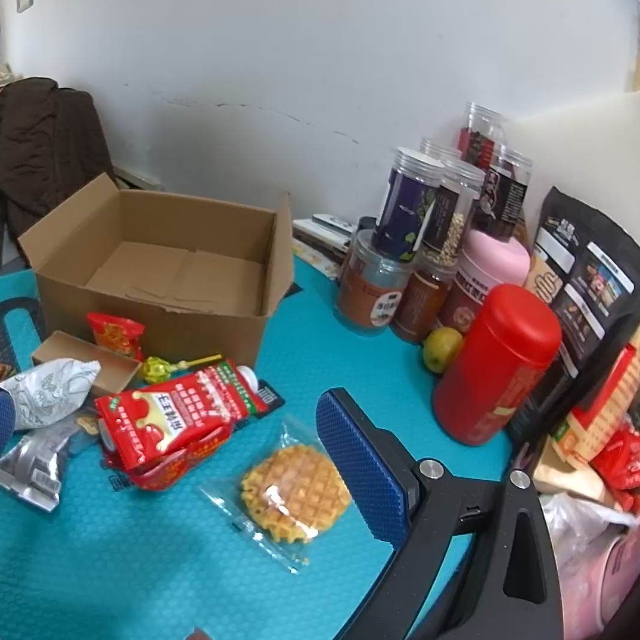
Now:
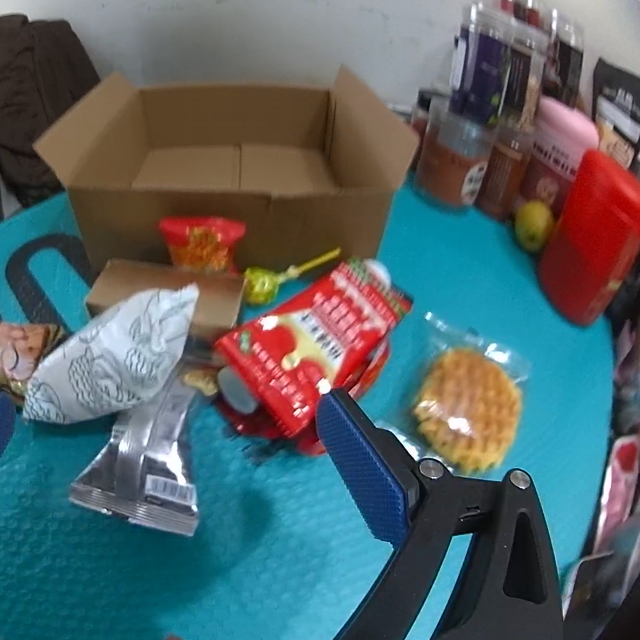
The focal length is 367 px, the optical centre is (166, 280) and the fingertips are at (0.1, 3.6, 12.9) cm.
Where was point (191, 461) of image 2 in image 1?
[66, 471]
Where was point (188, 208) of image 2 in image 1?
[110, 308]
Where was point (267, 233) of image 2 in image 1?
[165, 334]
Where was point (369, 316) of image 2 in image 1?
[217, 406]
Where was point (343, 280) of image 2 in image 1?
[205, 378]
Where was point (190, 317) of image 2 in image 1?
[92, 381]
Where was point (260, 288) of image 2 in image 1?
[155, 372]
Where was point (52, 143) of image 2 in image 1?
[33, 238]
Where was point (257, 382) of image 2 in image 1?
[115, 431]
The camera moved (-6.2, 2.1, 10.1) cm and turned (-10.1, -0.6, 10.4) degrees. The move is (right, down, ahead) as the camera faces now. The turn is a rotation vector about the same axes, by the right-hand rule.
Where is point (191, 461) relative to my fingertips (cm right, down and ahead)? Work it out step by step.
Match in image 1: (66, 471)
Lens distortion: too large to triangulate
Depth by eye: about 15.8 cm
Right of the camera: about 1.2 cm
Down from the camera: about 8.5 cm
Offset = (right, down, depth) - fingertips = (1.2, 8.5, 15.8) - (0.1, 3.6, 12.9) = (1.1, 4.9, 2.9) cm
Between the fingers? no
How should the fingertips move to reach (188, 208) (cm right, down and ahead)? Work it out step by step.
Match in image 1: (110, 308)
Lens distortion: small
Without the rotation = (110, 308) rotated by (10.1, 0.6, -10.4) degrees = (114, 253)
Parallax in x = 114 - 188 = -74 px
Pixels from centre = 114 - 166 = -52 px
Depth = (focal length * move right - pixels from centre * move ahead) / parallax = (367 * (-6.2) - (-52) * 10.1) / (-74) = (-2275.4 - (-525.2)) / (-74) = -1750.2 / (-74) = 23.7 cm
Right of the camera = (x - centre x) * depth / focal length = (188 - 166) * 23.7 / 367 = 1.4 cm
Down from the camera = (y - centre y) * depth / focal length = (208 - 280) * 23.7 / 367 = -4.6 cm
Offset = (right, down, depth) - fingertips = (1.4, -4.6, 23.7) - (0.1, 3.6, 12.9) = (1.3, -8.2, 10.8) cm
Between the fingers? no
